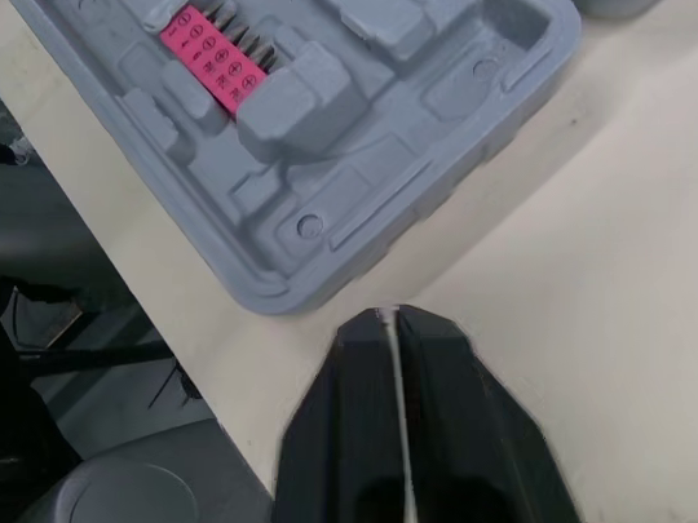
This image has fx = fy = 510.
- So how far away from us is the spot at pixel [158, 469] in this picture?
- Approximately 22.7cm
- please estimate depth for the spot at pixel [503, 158]
- Approximately 14.7cm
- is the spot at pixel [221, 202] behind the spot at pixel [579, 350] depth-wise
(Y/N)
- Y
- How far from the camera would you say the spot at pixel [591, 267] is?
- Approximately 13.4cm
- In three-dimensional space, how far apart are the spot at pixel [158, 469] and the spot at pixel [253, 336]?
- Approximately 12.0cm
- Depth reading at the spot at pixel [551, 235]?
- Approximately 13.8cm
